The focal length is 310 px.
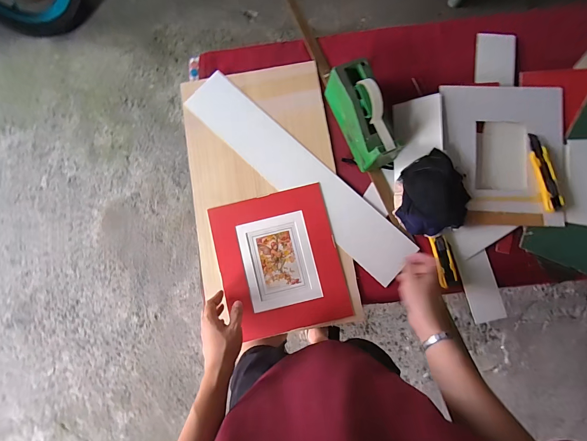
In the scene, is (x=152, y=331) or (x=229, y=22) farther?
(x=229, y=22)

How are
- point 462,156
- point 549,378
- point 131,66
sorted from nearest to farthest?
point 462,156
point 549,378
point 131,66

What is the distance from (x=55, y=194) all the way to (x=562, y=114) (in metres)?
1.873

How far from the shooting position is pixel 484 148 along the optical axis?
65.4 cm

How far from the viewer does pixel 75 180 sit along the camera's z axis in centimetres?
147.0

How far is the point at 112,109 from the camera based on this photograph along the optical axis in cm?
150.2

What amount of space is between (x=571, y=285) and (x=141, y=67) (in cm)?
222.6

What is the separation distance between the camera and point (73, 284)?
1.407m

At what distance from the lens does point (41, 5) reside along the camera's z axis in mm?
1485

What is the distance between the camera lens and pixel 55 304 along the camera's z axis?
140.8 cm

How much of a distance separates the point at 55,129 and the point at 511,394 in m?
2.401

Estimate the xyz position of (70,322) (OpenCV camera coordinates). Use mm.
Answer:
(-1010, 462, 1391)

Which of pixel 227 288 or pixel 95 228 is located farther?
pixel 95 228

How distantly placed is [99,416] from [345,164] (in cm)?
150.0

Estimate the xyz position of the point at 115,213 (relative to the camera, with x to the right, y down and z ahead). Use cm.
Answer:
(-83.0, -3.2, 143.4)

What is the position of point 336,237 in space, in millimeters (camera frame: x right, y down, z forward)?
(91, 35, 649)

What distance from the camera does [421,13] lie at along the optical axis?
1581 millimetres

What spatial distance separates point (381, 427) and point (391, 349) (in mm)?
1109

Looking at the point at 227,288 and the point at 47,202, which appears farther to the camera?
the point at 47,202

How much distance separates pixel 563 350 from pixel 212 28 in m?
2.211

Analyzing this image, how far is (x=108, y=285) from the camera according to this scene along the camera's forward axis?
4.548 feet

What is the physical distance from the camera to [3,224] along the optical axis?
1.432m

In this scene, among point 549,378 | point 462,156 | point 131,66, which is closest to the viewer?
point 462,156
